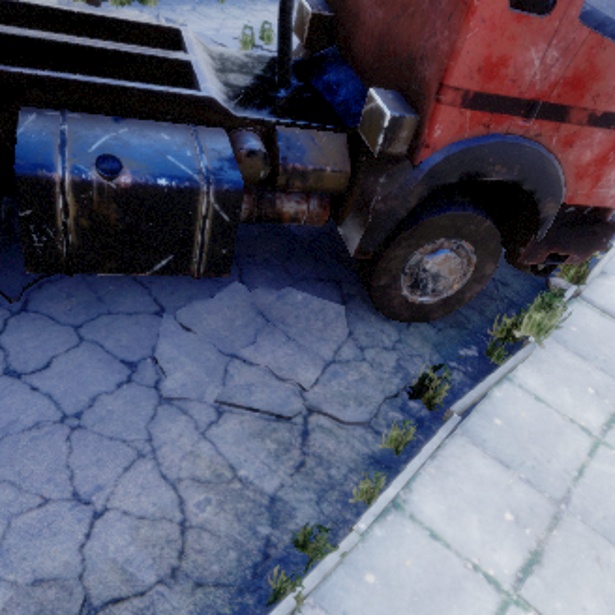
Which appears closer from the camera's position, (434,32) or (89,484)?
(89,484)

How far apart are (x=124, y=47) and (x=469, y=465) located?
4.21 m

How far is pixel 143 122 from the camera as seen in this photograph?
4.42m

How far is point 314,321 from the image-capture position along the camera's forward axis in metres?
5.51

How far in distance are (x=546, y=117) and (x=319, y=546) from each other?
136 inches

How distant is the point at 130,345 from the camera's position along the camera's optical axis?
15.8ft

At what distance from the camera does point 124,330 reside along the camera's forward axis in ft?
16.1

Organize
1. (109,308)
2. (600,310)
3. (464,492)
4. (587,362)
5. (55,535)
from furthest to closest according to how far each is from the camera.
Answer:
(600,310)
(587,362)
(109,308)
(464,492)
(55,535)

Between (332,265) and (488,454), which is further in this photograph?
(332,265)

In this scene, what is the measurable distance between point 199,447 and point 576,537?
9.41 feet

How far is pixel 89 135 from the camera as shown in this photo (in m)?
4.10

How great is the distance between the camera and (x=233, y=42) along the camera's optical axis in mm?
10597

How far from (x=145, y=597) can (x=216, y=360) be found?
199 centimetres

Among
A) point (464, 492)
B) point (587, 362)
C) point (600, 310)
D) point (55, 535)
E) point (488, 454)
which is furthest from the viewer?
point (600, 310)

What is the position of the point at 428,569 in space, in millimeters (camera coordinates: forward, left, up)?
(3853, -811, -1762)

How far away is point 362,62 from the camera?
211 inches

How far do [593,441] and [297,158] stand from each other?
3.53 meters

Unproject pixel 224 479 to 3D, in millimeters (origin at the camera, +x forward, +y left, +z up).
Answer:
(4051, 571, -1193)

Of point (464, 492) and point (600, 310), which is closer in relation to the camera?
point (464, 492)

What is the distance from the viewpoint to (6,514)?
3536mm

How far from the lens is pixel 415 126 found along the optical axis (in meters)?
4.48

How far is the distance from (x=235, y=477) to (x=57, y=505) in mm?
1130

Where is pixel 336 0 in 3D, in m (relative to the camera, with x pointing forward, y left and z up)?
(5.90, -0.28, 2.84)
